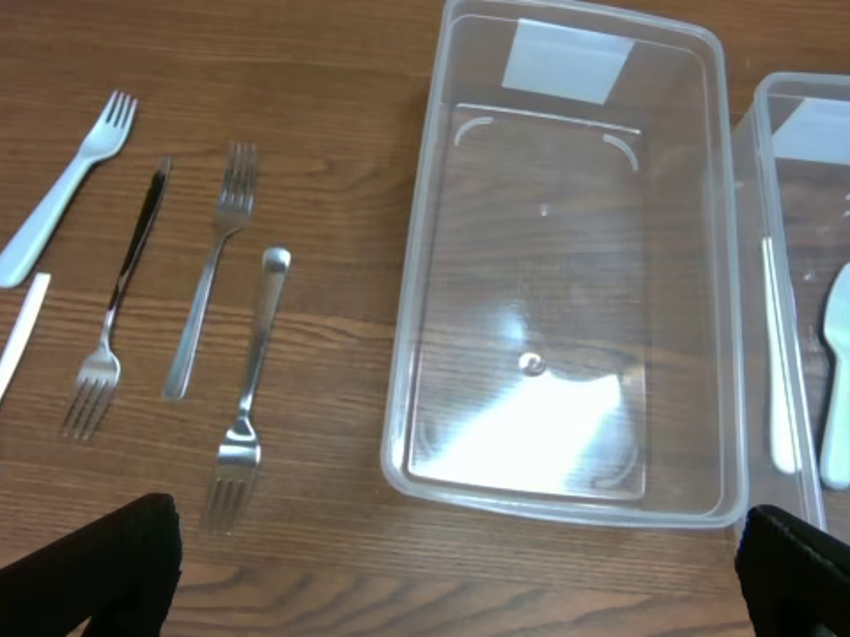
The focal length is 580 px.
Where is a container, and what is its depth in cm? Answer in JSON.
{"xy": [564, 416], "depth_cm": 38.8}
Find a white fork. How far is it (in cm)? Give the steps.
Pixel: (103, 140)
Edges: (0, 286), (131, 99)
Span in the image = sqrt((131 - 0)**2 + (286 - 99)**2) = 228 px
Actual span ~ 16.2 cm
Distance = focal length * actual span / span in the image = 580 * 16.2 / 228 = 41.2 cm
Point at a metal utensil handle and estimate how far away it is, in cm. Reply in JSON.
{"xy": [277, 257], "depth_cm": 40.1}
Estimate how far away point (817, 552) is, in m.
0.075
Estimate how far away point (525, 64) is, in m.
0.413
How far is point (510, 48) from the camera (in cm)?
39.9
